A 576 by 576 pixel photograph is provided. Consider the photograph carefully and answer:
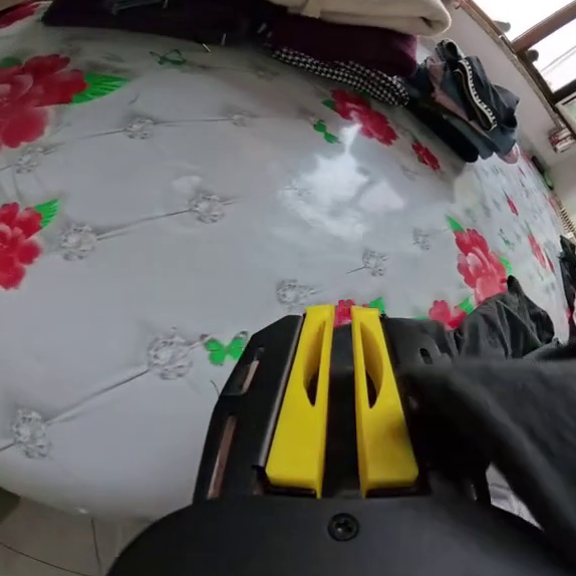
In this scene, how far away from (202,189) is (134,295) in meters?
0.142

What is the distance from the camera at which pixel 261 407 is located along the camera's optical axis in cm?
7.7

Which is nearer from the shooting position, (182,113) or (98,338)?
(98,338)

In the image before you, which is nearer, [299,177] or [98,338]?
[98,338]

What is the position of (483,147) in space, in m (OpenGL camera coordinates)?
(0.562, 0.446, -0.657)

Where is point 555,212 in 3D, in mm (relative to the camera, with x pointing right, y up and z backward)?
(2061, 666, -1520)

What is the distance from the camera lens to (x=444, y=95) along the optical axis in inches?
21.96

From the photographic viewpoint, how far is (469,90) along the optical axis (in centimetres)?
48.9

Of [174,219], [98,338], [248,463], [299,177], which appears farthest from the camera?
[299,177]

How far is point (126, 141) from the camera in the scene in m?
0.293

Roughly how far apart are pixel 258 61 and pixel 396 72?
28.0 cm

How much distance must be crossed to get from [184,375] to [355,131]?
508 mm

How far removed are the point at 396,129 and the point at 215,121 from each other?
44.7 centimetres

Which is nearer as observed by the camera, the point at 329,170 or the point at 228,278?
the point at 228,278

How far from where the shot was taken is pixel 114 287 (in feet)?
0.787

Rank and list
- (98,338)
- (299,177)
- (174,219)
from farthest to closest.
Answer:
(299,177) > (174,219) > (98,338)

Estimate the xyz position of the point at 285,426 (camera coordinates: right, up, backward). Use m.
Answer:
(-0.002, -0.037, -0.072)

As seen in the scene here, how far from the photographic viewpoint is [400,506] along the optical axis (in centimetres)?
4.3

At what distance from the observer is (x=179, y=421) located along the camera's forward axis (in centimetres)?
21.5

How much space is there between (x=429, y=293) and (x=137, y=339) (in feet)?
1.317

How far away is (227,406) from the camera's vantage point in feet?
0.260

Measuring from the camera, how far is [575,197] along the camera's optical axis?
1.629 m

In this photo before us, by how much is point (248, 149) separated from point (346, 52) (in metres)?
0.331
